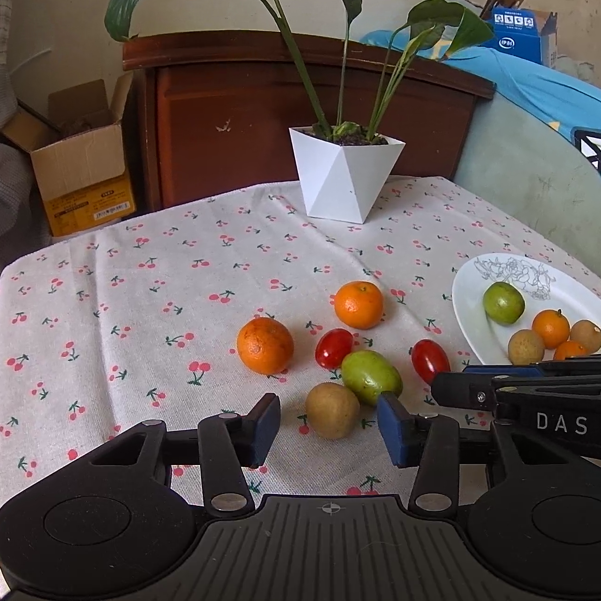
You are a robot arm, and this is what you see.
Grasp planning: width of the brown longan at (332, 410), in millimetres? 26 mm
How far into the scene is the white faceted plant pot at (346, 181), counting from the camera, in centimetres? 30.4 cm
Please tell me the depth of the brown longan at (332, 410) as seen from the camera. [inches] 6.2 in
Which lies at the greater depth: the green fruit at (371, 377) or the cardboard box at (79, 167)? the cardboard box
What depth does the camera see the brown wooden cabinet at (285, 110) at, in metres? 0.313 m
